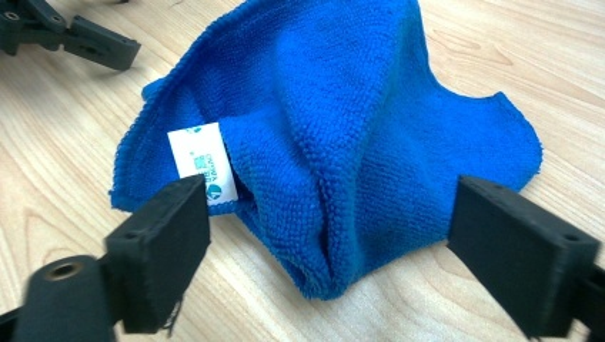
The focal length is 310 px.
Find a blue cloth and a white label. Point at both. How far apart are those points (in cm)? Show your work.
Blue cloth: pixel (354, 138), depth ≈ 10.7 cm
White label: pixel (196, 141), depth ≈ 13.4 cm
Gap across the image ≈ 6.4 cm
Depth gap = 13.4 - 10.7 = 2.7 cm
Straight-line distance = sqrt(gap across the image^2 + depth gap^2) = sqrt(6.4^2 + 2.7^2) = 6.9 cm
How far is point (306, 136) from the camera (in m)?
0.109
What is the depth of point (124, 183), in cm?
13.6
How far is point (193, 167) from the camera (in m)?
0.137
